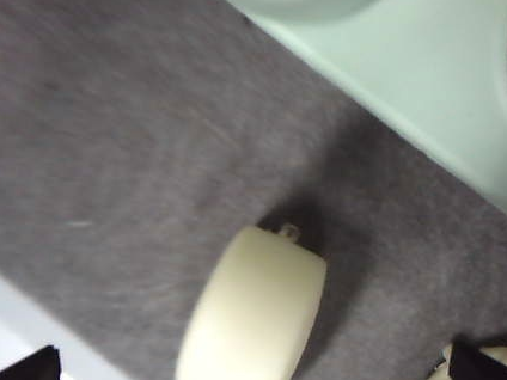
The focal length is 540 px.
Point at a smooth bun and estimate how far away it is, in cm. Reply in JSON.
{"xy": [254, 323], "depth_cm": 16.2}
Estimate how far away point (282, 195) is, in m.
0.192
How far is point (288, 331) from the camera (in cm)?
16.1
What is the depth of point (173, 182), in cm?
20.0
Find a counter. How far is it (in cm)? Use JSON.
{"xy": [79, 127], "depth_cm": 20.4}
